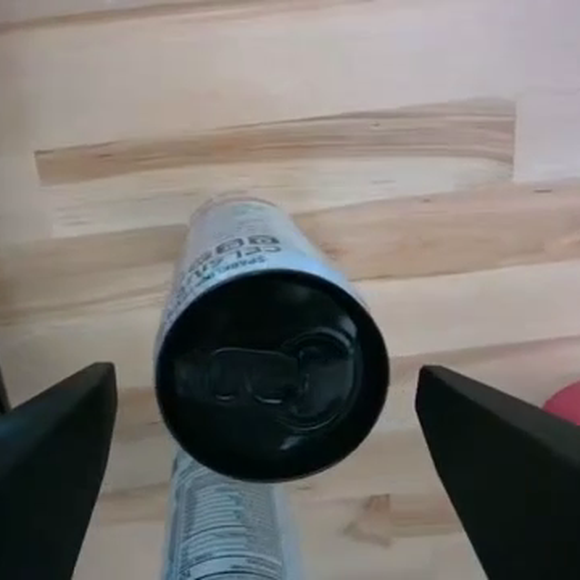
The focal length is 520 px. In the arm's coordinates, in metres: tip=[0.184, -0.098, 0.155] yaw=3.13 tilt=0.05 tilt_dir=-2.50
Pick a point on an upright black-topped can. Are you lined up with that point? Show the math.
Upright black-topped can: pixel (273, 374)
Where the gripper would land: (263, 366)
Gap right in the picture ≈ 0.002 m
Gap up in the picture ≈ -0.002 m
Picture right, in the arm's axes = (cos(yaw), sin(yaw)) = (cos(3.13), sin(3.13)) = (-1.000, 0.012)
Picture up, in the arm's axes = (-sin(yaw), cos(yaw)) = (-0.012, -1.000)
Move = gap right × picture right + gap up × picture up = 0.002 × (-1.000, 0.012) + (-0.002) × (-0.012, -1.000) = (-0.002, 0.002) m
Goal = tip + move = (0.184, -0.098) + (-0.002, 0.002) = (0.182, -0.096) m
Distance to move = √((-0.002)² + 0.002²) = 0.003 m
Lined up (within 0.02 m)? 0.003 < 0.02, so yes
